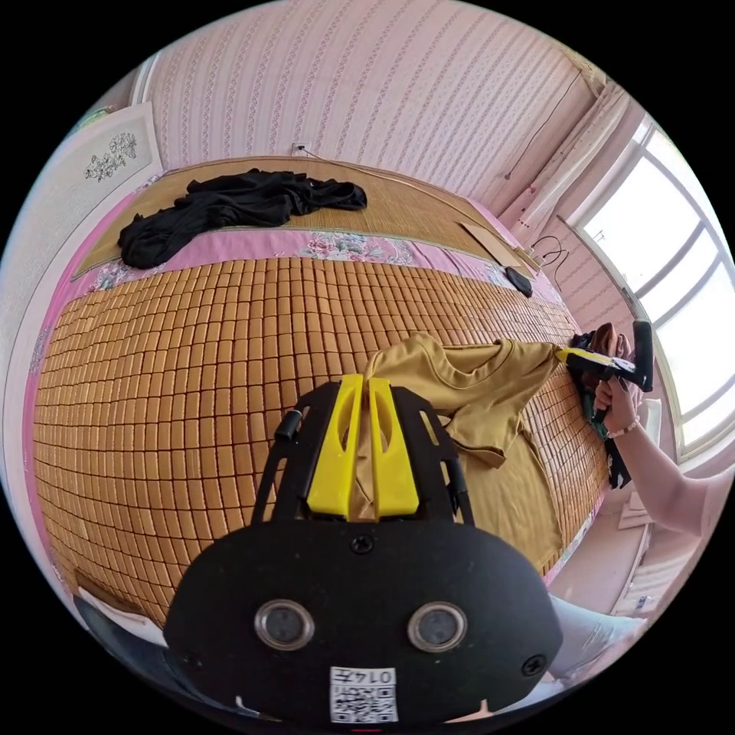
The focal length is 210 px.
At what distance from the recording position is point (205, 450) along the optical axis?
0.24 m

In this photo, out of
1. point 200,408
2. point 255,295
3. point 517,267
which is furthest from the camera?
point 517,267

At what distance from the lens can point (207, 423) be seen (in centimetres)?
25.9

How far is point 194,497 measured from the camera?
0.686 feet

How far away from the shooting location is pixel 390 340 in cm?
43.0

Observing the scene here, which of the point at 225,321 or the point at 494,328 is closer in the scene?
the point at 225,321

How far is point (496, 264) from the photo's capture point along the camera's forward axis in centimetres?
83.3

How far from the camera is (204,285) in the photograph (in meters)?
0.35

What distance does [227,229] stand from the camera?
439 millimetres

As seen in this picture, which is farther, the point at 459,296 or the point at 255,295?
the point at 459,296

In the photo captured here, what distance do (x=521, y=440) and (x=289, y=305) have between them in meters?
0.60

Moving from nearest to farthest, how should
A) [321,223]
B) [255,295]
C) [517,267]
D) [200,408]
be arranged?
[200,408] < [255,295] < [321,223] < [517,267]

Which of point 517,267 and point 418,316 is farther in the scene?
point 517,267

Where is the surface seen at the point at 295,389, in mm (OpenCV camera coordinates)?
(-118, 23, 322)

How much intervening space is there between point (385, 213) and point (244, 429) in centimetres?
87.1

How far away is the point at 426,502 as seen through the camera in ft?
0.20

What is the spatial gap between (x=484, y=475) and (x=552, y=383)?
0.48 meters

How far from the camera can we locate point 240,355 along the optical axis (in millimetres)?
319

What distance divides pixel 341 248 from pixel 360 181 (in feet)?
2.41

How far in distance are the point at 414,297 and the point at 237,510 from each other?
1.834ft

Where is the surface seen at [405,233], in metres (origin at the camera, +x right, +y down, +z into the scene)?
(0.121, -0.503, 0.672)

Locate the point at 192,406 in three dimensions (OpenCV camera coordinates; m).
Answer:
(-0.273, 0.049, 0.260)

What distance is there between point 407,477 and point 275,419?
275 mm
